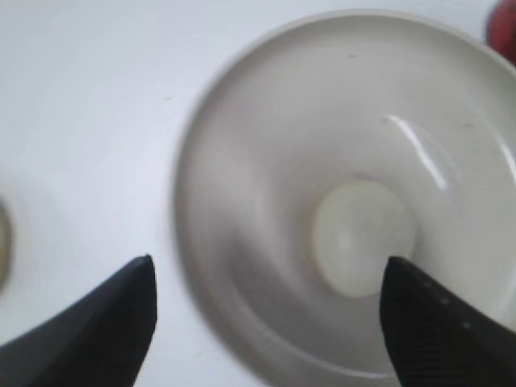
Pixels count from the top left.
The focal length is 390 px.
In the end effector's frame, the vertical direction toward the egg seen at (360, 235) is down.
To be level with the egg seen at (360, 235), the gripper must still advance 3.9 inches.
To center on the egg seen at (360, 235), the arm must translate right.
